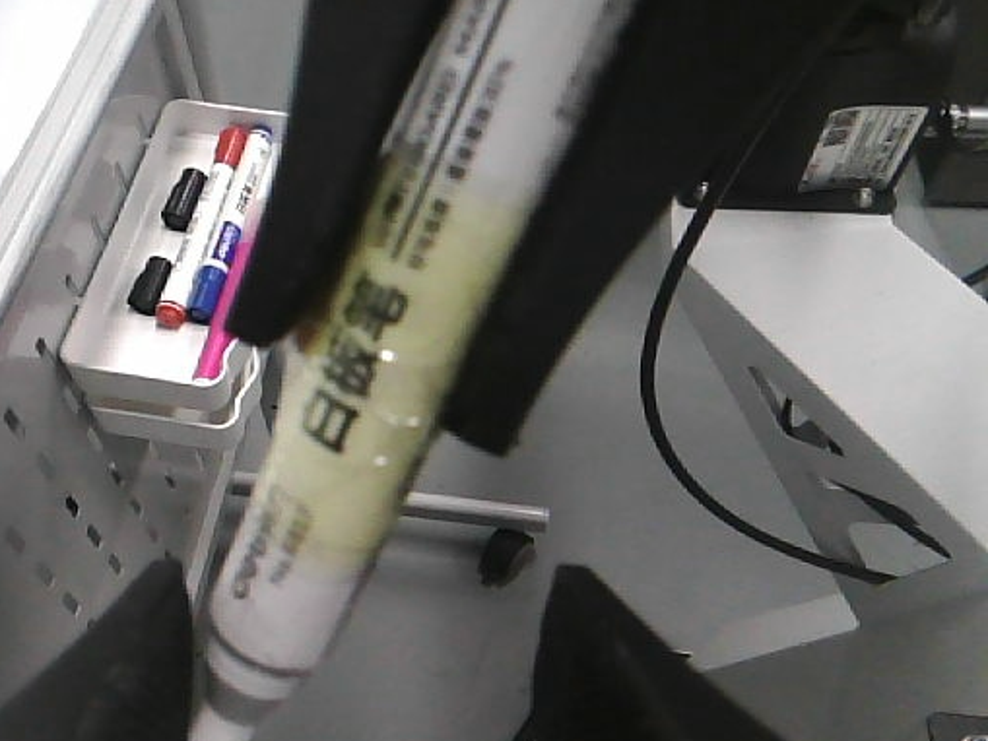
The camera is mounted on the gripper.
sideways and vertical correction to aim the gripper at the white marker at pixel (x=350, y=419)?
left by 2 mm, then up by 32 mm
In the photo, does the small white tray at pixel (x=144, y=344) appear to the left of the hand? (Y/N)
Y
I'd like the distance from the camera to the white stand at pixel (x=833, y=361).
~444 mm
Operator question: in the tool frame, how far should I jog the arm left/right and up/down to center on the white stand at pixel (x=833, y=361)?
right by 219 mm, then down by 85 mm
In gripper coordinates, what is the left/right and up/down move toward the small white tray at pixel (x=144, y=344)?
left by 114 mm, then down by 100 mm
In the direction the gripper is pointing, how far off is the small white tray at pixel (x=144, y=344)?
~386 mm
